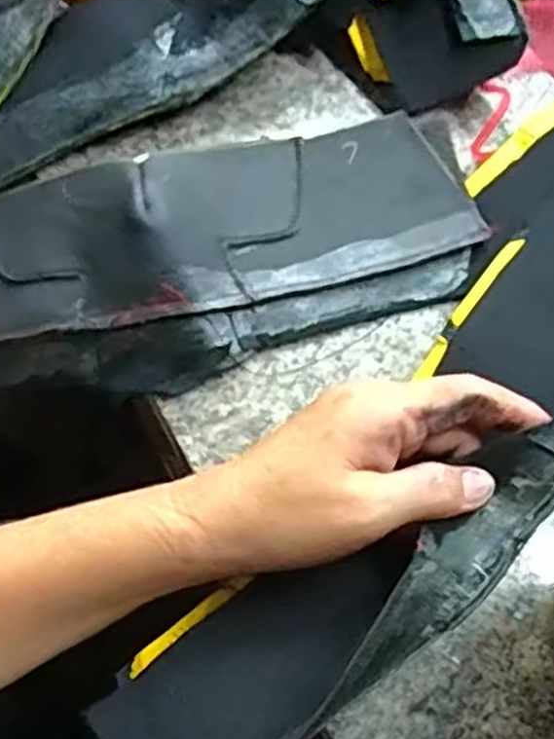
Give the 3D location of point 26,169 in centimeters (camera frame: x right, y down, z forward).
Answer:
(-12.5, -9.5, 39.7)

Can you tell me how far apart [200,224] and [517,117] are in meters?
0.191

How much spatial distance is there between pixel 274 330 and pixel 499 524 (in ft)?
0.453

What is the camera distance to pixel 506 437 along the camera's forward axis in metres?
0.301

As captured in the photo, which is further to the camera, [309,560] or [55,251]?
[55,251]

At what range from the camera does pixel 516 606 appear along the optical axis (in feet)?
1.081

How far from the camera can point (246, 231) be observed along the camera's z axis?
38.6cm

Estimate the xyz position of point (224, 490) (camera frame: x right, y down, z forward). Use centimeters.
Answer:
(-2.0, 4.6, 28.3)

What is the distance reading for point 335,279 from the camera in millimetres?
389

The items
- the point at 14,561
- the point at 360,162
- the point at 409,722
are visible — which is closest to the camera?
the point at 14,561

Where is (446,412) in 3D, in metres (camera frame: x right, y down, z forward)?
(0.062, 0.018, 0.291)

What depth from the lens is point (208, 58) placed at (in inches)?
16.48

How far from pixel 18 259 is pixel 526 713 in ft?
1.026

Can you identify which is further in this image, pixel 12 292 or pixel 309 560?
pixel 12 292

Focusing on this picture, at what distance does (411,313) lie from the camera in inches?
15.40

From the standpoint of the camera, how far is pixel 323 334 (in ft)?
1.241

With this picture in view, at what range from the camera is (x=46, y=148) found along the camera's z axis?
0.398 meters

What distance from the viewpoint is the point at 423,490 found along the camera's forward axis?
27.6 cm

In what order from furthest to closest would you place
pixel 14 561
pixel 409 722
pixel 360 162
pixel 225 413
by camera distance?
pixel 360 162, pixel 225 413, pixel 409 722, pixel 14 561

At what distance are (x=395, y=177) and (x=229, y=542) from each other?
216mm

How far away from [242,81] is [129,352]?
16.8cm

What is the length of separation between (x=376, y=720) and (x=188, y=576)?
101mm
